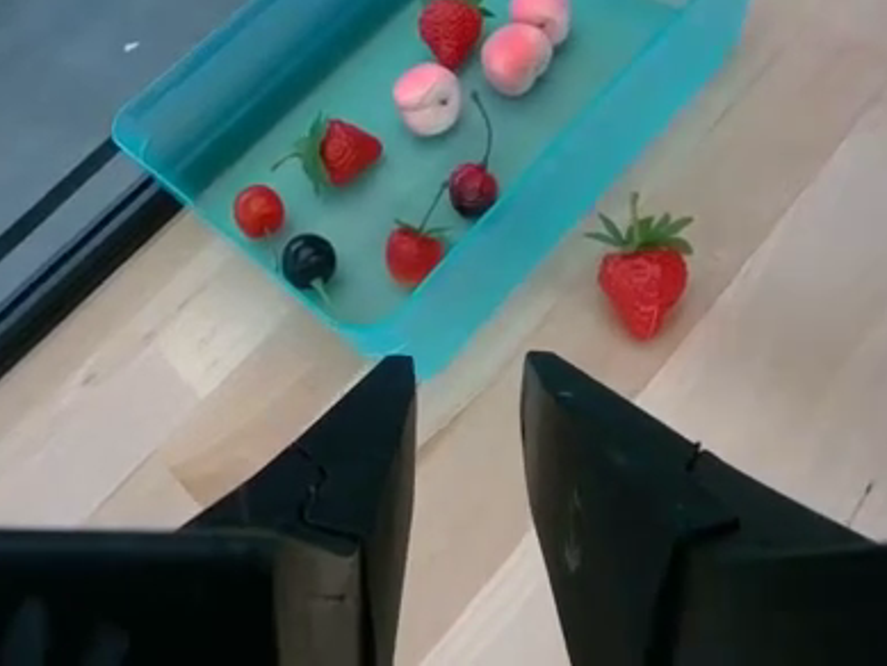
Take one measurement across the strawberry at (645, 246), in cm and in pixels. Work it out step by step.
Actual span ≈ 4.0 cm
Edge pixels: (608, 303), (667, 215)
Apparent span = √((667 - 608)² + (303 - 215)²) = 106 px
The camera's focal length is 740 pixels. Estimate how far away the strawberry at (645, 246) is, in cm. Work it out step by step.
Distance = focal length × actual span / apparent span = 740 × 4.0 / 106 = 27.9 cm
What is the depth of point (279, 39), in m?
0.382
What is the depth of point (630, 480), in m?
0.067
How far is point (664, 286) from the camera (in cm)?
27.2
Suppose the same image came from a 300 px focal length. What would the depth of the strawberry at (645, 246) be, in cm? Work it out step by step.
Distance = focal length × actual span / apparent span = 300 × 4.0 / 106 = 11.3 cm
